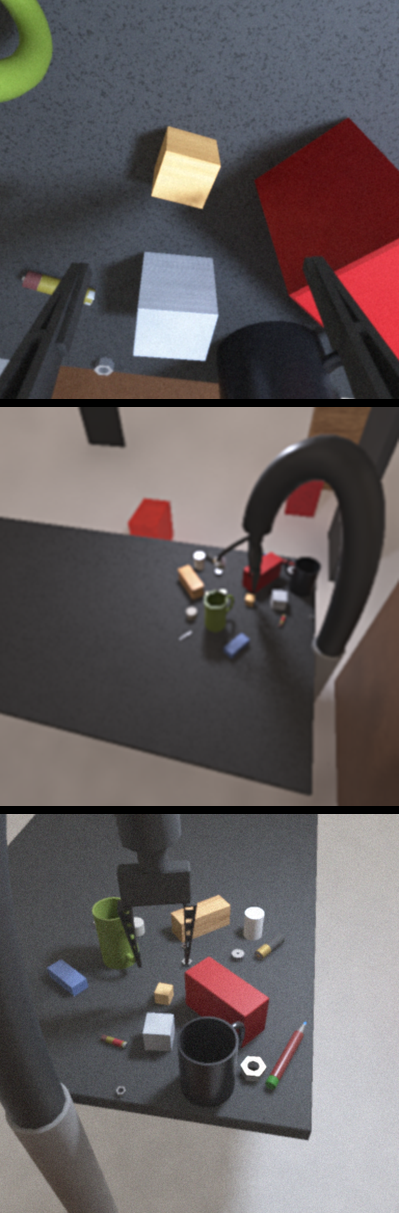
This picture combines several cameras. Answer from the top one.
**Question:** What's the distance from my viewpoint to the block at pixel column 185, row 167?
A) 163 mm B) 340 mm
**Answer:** A

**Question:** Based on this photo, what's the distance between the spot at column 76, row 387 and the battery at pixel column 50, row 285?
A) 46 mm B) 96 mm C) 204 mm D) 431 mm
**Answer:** D

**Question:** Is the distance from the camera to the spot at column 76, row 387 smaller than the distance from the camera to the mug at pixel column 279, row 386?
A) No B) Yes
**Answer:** A

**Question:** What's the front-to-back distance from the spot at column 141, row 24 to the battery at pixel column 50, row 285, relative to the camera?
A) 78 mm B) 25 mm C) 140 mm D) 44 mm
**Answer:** A

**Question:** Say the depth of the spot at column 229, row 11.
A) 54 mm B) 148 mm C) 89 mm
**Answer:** B

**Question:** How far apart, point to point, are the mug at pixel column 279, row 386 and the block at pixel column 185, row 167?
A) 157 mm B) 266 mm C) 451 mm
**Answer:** A

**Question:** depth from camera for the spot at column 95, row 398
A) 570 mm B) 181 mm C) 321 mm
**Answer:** A

